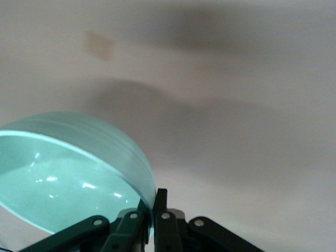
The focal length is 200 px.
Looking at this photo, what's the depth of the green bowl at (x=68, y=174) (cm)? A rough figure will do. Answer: around 18 cm
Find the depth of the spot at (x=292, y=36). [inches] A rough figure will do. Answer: around 7 in
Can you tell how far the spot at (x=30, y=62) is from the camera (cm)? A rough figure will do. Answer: around 23 cm
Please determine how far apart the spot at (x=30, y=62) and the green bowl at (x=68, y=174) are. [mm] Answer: around 148 mm
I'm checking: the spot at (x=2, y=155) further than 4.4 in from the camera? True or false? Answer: true
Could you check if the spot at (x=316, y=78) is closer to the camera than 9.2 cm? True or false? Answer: false
